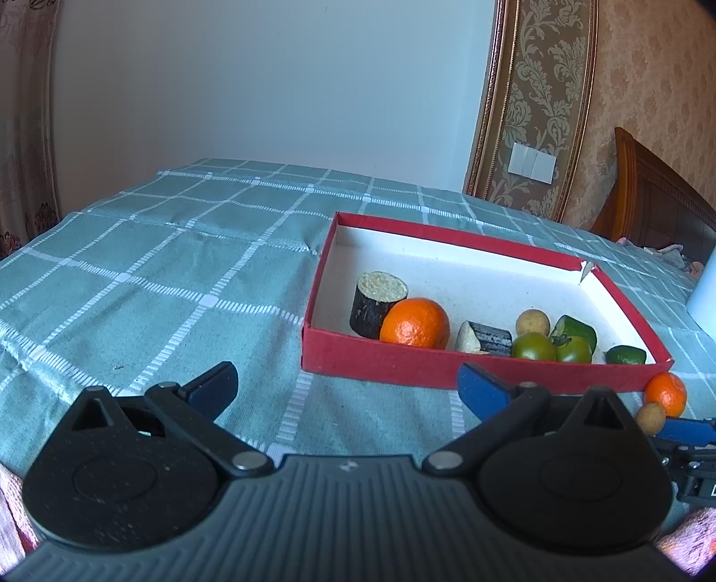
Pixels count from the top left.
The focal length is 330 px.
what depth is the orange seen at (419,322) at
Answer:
It's about 17.4 centimetres away.
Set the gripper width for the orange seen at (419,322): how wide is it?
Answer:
Approximately 3.7 centimetres.
